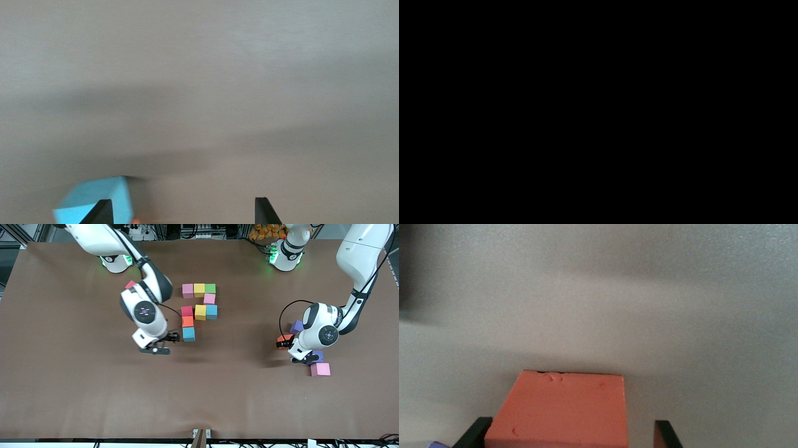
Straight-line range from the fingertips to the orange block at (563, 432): 0.04 meters.
